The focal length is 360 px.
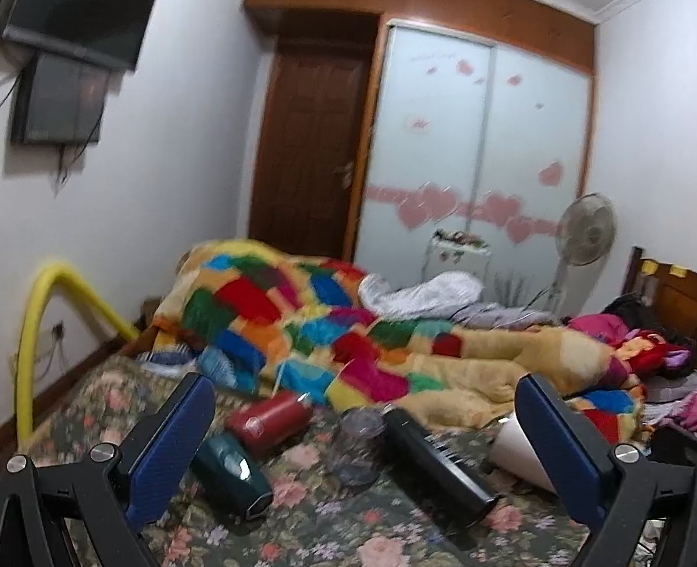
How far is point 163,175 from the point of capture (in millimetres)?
1706

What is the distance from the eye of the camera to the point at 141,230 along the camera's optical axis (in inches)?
63.04

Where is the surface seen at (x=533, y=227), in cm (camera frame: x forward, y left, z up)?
(219.7, -125.6, 37.8)

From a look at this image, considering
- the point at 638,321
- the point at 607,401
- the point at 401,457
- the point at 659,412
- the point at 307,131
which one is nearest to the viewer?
the point at 401,457

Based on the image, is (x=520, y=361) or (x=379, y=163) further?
(x=379, y=163)

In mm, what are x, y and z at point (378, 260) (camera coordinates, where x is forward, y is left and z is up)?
(2383, -200, 156)

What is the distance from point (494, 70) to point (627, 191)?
3.821ft

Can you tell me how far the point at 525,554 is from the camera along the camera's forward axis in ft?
0.966

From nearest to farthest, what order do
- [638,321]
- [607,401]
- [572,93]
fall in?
1. [607,401]
2. [638,321]
3. [572,93]

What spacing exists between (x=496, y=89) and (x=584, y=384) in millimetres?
2003

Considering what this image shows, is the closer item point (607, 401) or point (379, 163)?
point (607, 401)

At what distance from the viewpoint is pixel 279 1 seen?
189.1cm

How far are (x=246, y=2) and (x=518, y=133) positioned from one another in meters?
2.119

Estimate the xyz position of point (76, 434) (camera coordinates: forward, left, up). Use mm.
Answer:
(411, 433, -241)

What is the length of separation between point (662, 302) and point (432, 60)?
6.449 ft

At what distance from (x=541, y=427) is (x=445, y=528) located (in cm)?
36.2

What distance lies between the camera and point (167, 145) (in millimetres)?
1664

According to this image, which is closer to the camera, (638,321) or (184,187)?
(638,321)

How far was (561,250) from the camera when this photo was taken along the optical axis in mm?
1752

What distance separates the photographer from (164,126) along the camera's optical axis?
1589mm

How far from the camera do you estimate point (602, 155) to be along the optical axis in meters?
1.832

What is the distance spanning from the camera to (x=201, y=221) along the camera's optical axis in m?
2.315

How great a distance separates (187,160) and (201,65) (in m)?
0.597
